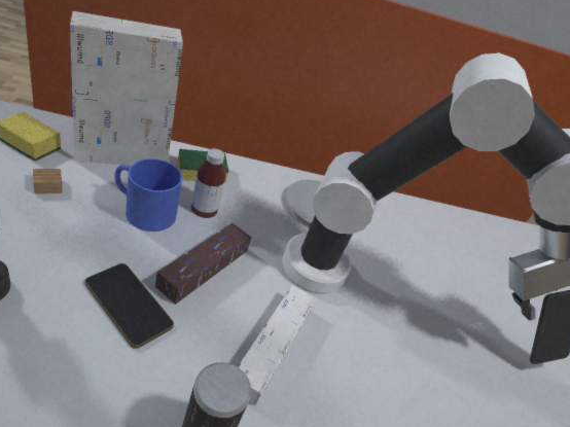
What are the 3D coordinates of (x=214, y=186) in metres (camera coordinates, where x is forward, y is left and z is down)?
(0.844, 0.130, -0.049)

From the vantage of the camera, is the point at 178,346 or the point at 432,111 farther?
the point at 178,346

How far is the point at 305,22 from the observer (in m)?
1.106

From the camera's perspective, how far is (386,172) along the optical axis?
2.207ft

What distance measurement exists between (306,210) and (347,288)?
0.211 m

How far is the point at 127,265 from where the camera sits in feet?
2.454

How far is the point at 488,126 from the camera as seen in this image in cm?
57.5

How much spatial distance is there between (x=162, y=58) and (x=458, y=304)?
28.57 inches

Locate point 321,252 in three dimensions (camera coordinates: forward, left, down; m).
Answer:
(0.797, -0.063, 0.068)

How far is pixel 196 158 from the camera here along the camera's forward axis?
0.968 m

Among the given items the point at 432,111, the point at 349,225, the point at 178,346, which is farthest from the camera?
the point at 349,225

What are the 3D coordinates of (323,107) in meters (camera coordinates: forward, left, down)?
(1.252, -0.105, -0.288)

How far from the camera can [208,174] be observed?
83.0 centimetres

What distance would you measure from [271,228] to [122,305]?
334 millimetres

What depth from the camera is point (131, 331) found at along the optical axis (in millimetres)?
663

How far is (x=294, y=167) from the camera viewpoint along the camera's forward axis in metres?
1.380

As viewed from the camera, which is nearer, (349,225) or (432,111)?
(432,111)

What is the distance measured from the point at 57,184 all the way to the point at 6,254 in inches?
6.41

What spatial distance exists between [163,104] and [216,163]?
169 mm

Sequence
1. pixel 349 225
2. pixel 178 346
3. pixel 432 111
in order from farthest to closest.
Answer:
pixel 349 225 → pixel 178 346 → pixel 432 111

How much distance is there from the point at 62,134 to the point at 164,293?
46.5 cm

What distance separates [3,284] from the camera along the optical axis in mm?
640
